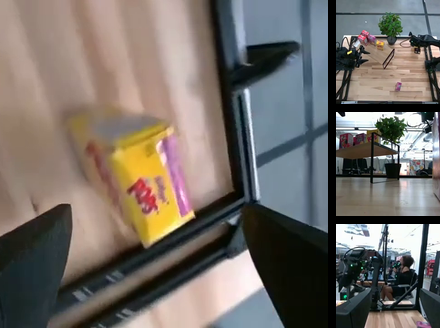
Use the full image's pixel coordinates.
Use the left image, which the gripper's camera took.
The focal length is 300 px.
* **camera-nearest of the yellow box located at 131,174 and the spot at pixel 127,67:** yellow box located at 131,174
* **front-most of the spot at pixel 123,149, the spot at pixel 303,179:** spot at pixel 123,149
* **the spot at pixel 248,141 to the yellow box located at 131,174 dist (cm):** 22.8
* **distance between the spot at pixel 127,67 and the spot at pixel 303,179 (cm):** 191.8
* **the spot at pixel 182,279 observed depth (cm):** 36.4
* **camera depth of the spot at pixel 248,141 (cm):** 36.1
